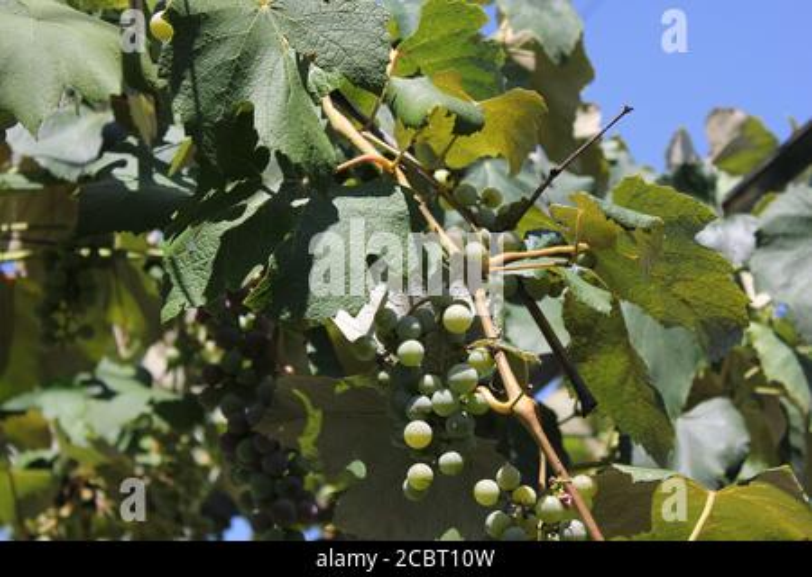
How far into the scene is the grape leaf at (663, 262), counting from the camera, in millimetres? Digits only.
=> 1218
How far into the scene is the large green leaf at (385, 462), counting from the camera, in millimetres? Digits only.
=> 1213
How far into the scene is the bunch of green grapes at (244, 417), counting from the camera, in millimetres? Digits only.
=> 1354
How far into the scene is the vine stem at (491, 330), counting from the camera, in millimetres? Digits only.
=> 1110
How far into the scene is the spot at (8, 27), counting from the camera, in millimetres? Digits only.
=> 1178
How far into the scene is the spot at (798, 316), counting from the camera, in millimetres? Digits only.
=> 1470
